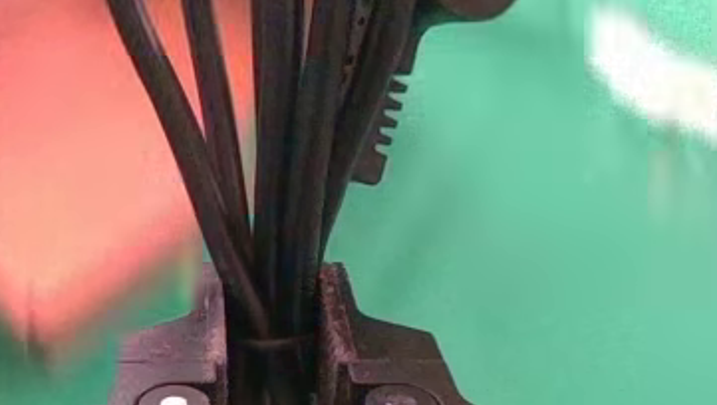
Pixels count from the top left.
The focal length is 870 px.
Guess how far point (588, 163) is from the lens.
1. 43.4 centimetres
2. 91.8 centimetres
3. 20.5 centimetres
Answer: 1. 43.4 centimetres
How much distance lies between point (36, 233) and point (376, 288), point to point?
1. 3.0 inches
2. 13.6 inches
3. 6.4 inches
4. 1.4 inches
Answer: 3. 6.4 inches
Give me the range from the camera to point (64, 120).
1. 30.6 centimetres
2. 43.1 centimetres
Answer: 2. 43.1 centimetres
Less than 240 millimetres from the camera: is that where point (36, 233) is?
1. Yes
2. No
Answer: 2. No
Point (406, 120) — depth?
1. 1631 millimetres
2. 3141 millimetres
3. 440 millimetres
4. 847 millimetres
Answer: 3. 440 millimetres
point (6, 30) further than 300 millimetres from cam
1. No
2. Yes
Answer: 2. Yes
